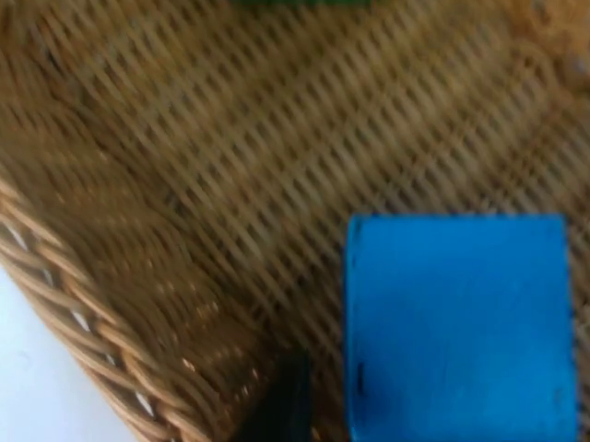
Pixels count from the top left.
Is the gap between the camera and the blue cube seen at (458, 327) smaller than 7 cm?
Nope

